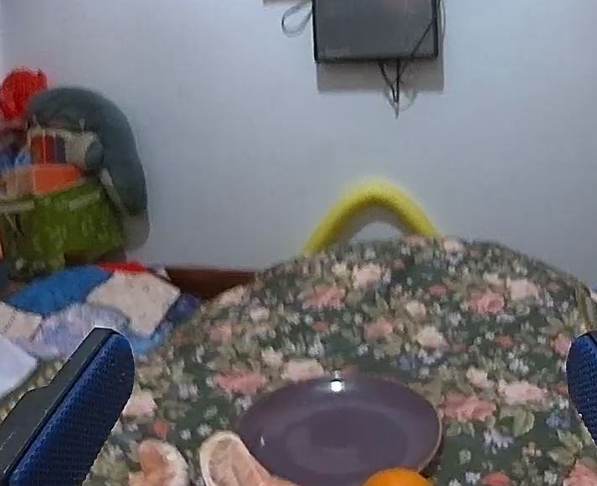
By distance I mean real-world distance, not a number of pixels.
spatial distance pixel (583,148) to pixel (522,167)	0.2 m
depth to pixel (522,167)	1.6 m
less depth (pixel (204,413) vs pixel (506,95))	pixel (204,413)
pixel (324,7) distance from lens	1.5 m
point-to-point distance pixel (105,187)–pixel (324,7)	1.0 m
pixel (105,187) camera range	1.9 m
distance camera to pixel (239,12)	1.7 m
